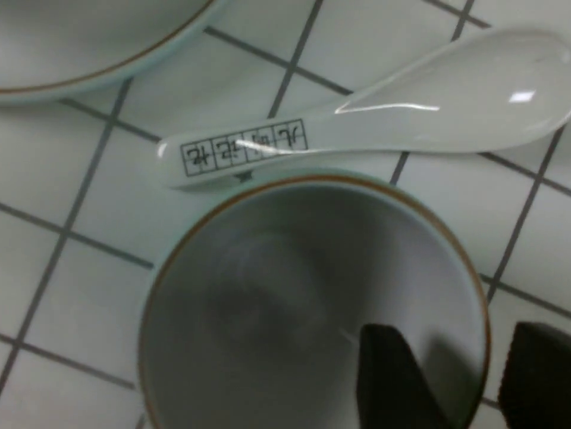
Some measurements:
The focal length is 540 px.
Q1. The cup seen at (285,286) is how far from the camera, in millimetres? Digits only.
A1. 181

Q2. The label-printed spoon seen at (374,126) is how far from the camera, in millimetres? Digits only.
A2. 181

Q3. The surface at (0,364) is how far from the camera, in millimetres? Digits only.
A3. 175

